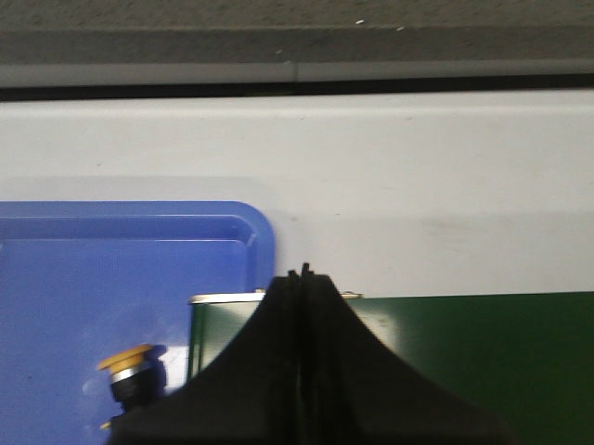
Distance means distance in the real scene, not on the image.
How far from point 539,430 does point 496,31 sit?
27.1 centimetres

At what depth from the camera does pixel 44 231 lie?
360 millimetres

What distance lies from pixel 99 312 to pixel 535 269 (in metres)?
0.34

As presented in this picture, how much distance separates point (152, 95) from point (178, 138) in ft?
0.17

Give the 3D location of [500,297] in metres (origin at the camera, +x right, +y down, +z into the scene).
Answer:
(0.131, 0.062, 0.296)

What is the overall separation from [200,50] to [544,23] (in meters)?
0.26

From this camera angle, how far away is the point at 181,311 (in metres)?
0.35

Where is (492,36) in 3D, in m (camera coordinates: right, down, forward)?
(0.147, -0.125, 0.346)

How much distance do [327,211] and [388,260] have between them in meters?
0.06

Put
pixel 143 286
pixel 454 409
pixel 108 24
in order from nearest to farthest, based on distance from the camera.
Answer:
pixel 454 409
pixel 108 24
pixel 143 286

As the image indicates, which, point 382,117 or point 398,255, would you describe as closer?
point 398,255

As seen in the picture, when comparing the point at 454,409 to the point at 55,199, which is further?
the point at 55,199

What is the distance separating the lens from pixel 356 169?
396mm

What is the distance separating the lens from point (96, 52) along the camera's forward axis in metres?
0.35

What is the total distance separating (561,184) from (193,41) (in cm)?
32.2

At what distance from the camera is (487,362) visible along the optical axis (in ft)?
0.93

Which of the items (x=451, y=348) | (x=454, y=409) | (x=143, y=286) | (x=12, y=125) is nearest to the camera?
(x=454, y=409)

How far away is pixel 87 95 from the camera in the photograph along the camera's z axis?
419mm

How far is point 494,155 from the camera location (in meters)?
0.40

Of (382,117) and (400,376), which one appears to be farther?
(382,117)

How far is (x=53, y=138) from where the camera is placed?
1.312 ft

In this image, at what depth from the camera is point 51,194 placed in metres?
0.38

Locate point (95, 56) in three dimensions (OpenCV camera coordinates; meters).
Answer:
(-0.157, -0.113, 0.356)
